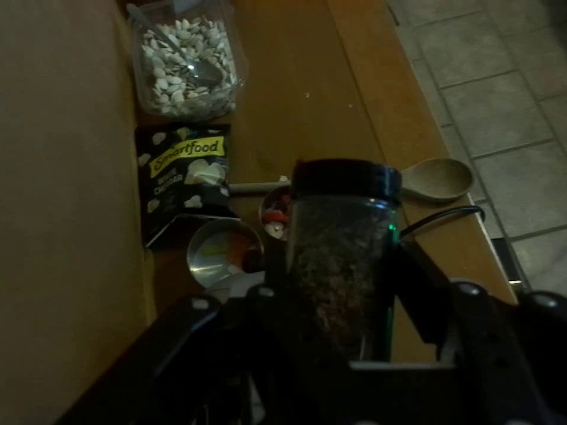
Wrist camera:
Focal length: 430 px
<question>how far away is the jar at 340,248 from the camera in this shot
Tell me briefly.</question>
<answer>Maybe 15.3 cm.</answer>
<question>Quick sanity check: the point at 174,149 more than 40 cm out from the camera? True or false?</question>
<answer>true</answer>
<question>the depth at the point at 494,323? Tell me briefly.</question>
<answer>The camera is 10.5 cm from the point at 494,323.</answer>
